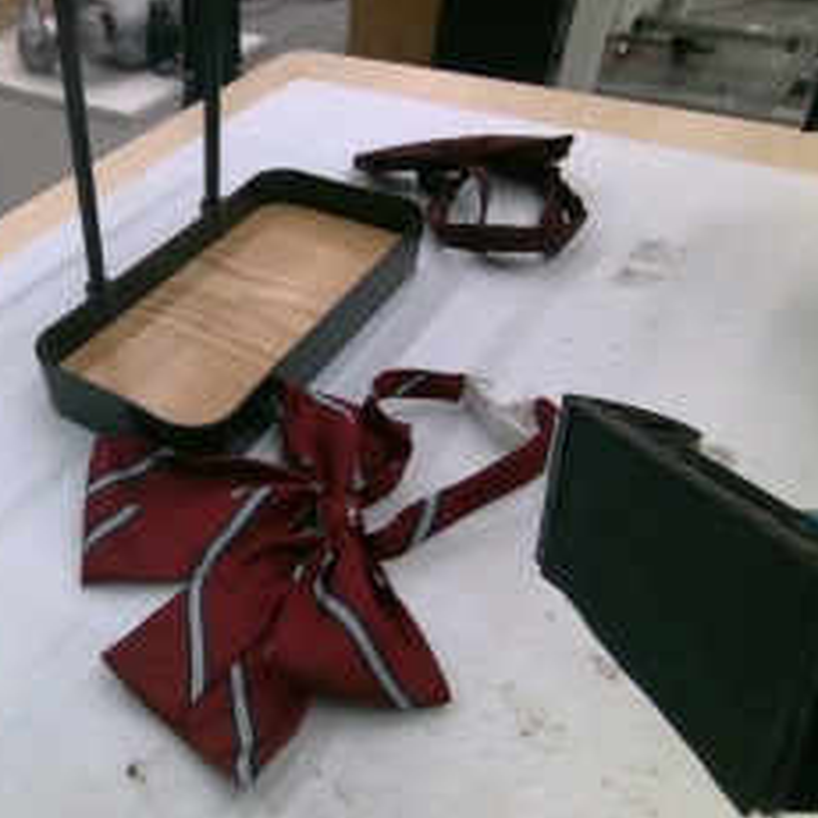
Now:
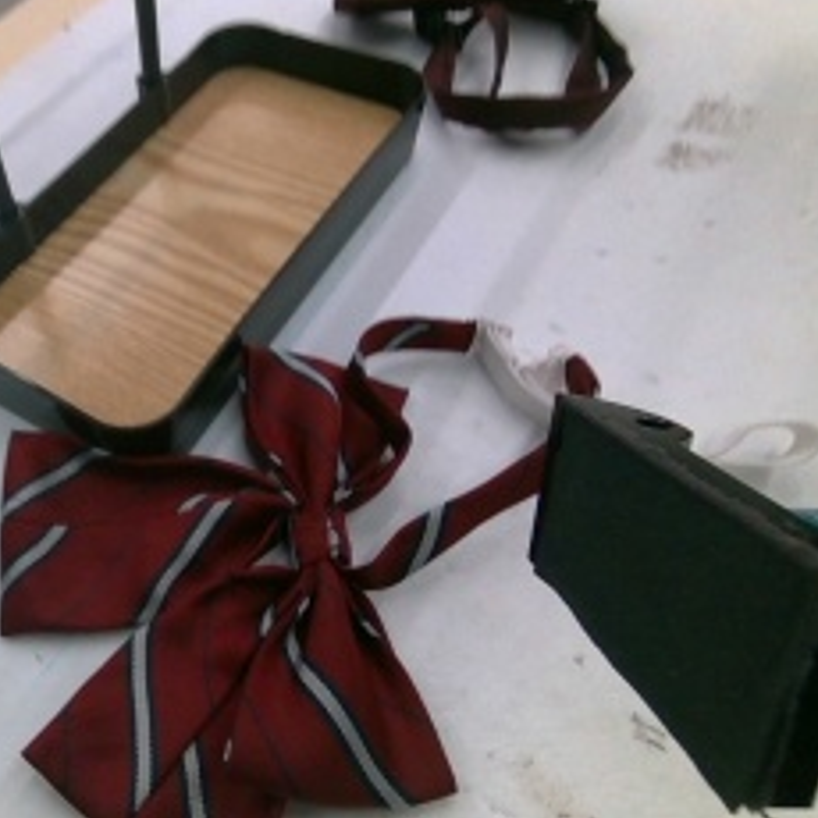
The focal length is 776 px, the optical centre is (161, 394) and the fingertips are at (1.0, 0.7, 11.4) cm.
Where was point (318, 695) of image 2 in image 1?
[341, 617]
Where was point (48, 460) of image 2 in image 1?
[125, 458]
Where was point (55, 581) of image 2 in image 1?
[127, 545]
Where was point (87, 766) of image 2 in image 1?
[153, 671]
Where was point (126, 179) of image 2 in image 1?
[189, 274]
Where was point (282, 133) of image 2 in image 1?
[312, 248]
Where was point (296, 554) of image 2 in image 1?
[322, 525]
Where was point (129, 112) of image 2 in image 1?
[193, 225]
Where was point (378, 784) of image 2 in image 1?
[389, 688]
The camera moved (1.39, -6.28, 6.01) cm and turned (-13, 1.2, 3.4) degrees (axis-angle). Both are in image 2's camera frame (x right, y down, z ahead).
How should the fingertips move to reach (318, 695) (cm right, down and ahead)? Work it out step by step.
In image 1: (341, 617)
Lens distortion: small
With the camera's turn undone = (341, 617) rotated by (13, -1.2, -3.4) degrees = (325, 425)
Parallax in y = 425 - 695 = -270 px
Pixels from centre = 425 - 394 = 31 px
Depth = (focal length · move down - pixels from centre · move ahead) / parallax = (776 · (-6.28) - 31 · 6.01) / (-270) = (-4873.28 - 186.31) / (-270) = -5059.59 / (-270) = 18.7 cm
Right of the camera = (x - centre x) · depth / focal length = (318 - 161) · 18.7 / 776 = 3.8 cm
Down from the camera = (y - centre y) · depth / focal length = (695 - 394) · 18.7 / 776 = 7.3 cm
Offset = (right, down, depth) - fingertips = (3.8, 7.3, 18.7) - (1.0, 0.7, 11.4) = (2.8, 6.6, 7.3) cm
Between the fingers? no
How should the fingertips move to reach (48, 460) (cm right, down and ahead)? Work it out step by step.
In image 1: (125, 458)
Lens distortion: small
With the camera's turn undone = (125, 458) rotated by (13, -1.2, -3.4) degrees = (107, 284)
Parallax in y = 284 - 460 = -176 px
Pixels from centre = 284 - 394 = -110 px
Depth = (focal length · move down - pixels from centre · move ahead) / parallax = (776 · (-6.28) - (-110) · 6.01) / (-176) = (-4873.28 - (-661.1)) / (-176) = -4212.18 / (-176) = 23.9 cm
Right of the camera = (x - centre x) · depth / focal length = (48 - 161) · 23.9 / 776 = -3.5 cm
Down from the camera = (y - centre y) · depth / focal length = (460 - 394) · 23.9 / 776 = 2.0 cm
Offset = (right, down, depth) - fingertips = (-3.5, 2.0, 23.9) - (1.0, 0.7, 11.4) = (-4.5, 1.3, 12.5) cm
Between the fingers? no
